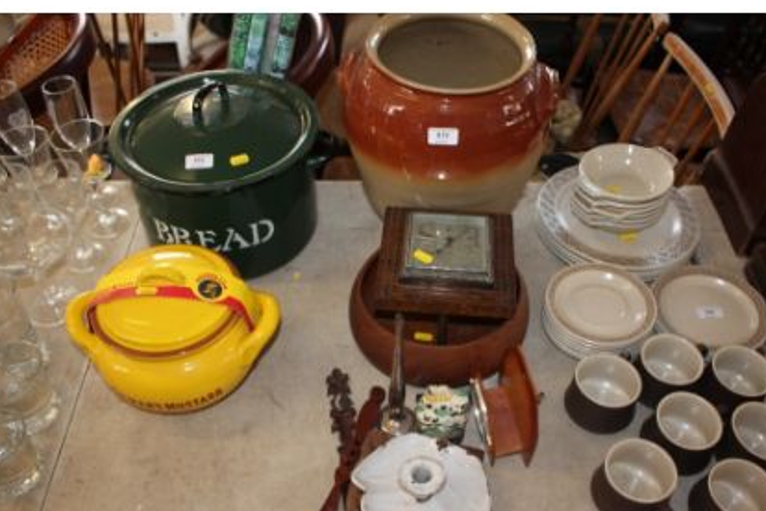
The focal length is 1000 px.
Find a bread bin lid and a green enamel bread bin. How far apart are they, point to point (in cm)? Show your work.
Bread bin lid: at (213, 132), depth ≈ 135.4 cm
Green enamel bread bin: at (222, 165), depth ≈ 132.2 cm
Difference in the image plane ≈ 5.3 cm
Depth difference = 135.4 − 132.2 = 3.2 cm
Total distance = √(difference in the image plane² + depth difference²) = √(5.3² + 3.2²) = 6.2 cm
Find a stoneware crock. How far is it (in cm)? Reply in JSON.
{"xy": [446, 112], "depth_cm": 131.4}
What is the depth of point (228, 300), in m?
1.201
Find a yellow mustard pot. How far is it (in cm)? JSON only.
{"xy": [172, 328], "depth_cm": 119.2}
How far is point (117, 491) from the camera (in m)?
1.214
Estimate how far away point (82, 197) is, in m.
1.479
